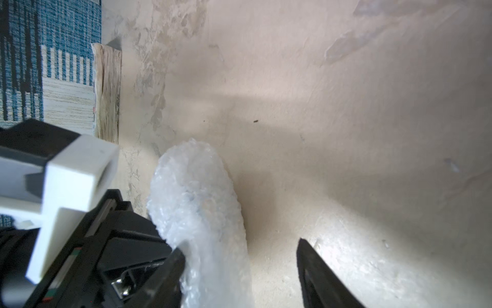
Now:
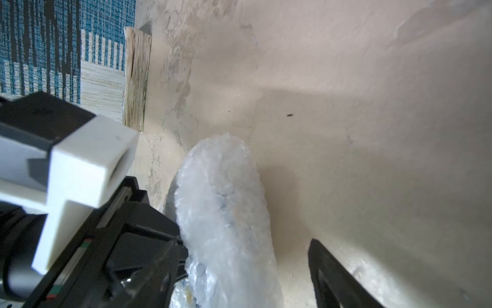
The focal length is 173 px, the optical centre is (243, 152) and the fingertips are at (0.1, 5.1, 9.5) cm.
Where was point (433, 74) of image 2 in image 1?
[351, 85]
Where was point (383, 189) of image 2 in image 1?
[328, 174]
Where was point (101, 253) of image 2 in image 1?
[91, 257]
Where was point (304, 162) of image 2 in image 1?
[270, 160]
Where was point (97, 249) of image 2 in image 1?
[87, 255]
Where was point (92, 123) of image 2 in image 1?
[79, 141]
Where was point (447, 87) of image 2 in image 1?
[360, 94]
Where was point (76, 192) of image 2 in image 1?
[68, 200]
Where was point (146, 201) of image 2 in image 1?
[130, 209]
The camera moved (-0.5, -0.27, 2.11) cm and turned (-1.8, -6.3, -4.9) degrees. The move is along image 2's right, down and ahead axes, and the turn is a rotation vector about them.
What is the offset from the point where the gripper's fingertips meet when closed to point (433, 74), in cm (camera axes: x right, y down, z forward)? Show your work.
Same point in image 1: (351, 85)
Lens distortion: small
With the camera's turn undone = (351, 85) rotated by (1.8, 6.3, 4.9) degrees = (387, 84)
Shift in x = 387 - 433 = -46 px
Pixels from centre = 387 - 243 = 144 px
Depth = (focal length * move right - pixels from centre * move ahead) / shift = (173 * (-0.5) - 144 * 2.11) / (-46) = (-86.5 - 303.84) / (-46) = -390.34 / (-46) = 8.5 cm
Right of the camera: about 9.4 cm
Down from the camera: about -3.6 cm
Offset = (right, down, depth) - fingertips = (9.4, -3.6, 8.5) - (0.1, 5.1, 9.5) = (9.3, -8.7, -1.0) cm
Between the fingers? no
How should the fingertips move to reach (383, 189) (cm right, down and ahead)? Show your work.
Same point in image 1: (328, 174)
Lens distortion: small
With the camera's turn undone = (328, 174) rotated by (1.8, 6.3, 4.9) degrees = (350, 178)
Shift in x = 350 - 383 = -33 px
Pixels from centre = 350 - 243 = 107 px
Depth = (focal length * move right - pixels from centre * move ahead) / shift = (173 * (-0.5) - 107 * 2.11) / (-33) = (-86.5 - 225.77) / (-33) = -312.27 / (-33) = 9.5 cm
Right of the camera = (x - centre x) * depth / focal length = (383 - 243) * 9.5 / 173 = 7.7 cm
Down from the camera = (y - centre y) * depth / focal length = (189 - 152) * 9.5 / 173 = 2.0 cm
Offset = (right, down, depth) - fingertips = (7.7, 2.0, 9.5) - (0.1, 5.1, 9.5) = (7.6, -3.1, 0.0) cm
Between the fingers? no
